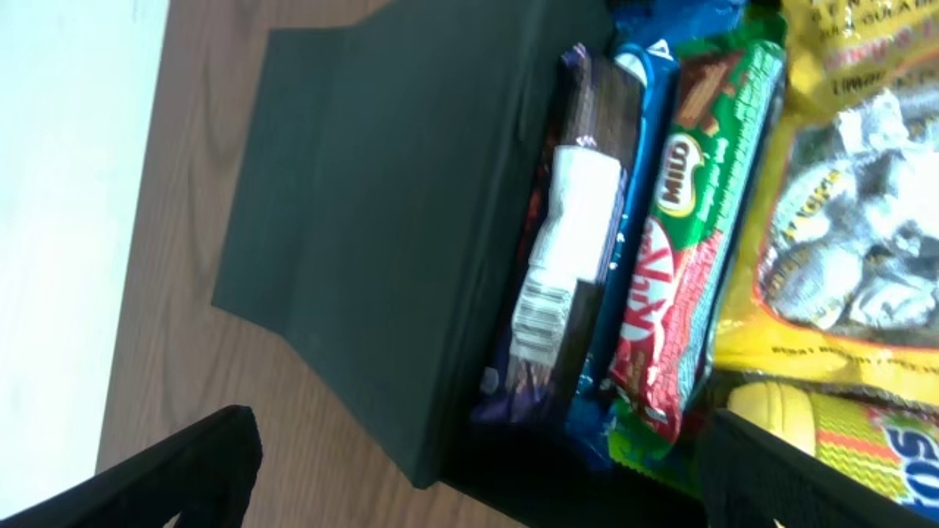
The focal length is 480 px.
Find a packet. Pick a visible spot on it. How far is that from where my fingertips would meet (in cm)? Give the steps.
Where the fingertips would meet: at (468, 433), depth ≈ 9.5 cm
Packet: at (731, 75), depth ≈ 14.7 cm
Forward = object depth - fingertip depth = 14.7 - 9.5 = 5.2 cm
Right of the fingertips ≈ 8.1 cm
Down from the fingertips ≈ -9.3 cm
Straight-line distance = √(forward² + right² + down²) = √(5.2² + 8.1² + (-9.3)²) = 13.4 cm
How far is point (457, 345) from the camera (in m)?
0.160
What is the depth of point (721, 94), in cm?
14.8
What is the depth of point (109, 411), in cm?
39.0
